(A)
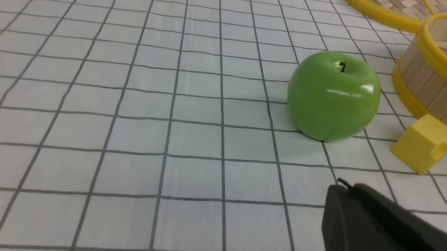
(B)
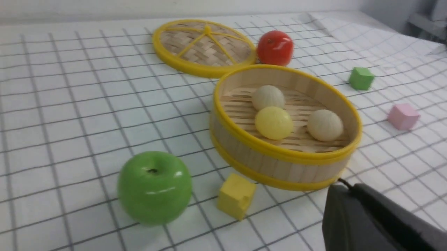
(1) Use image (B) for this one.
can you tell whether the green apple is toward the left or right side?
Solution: left
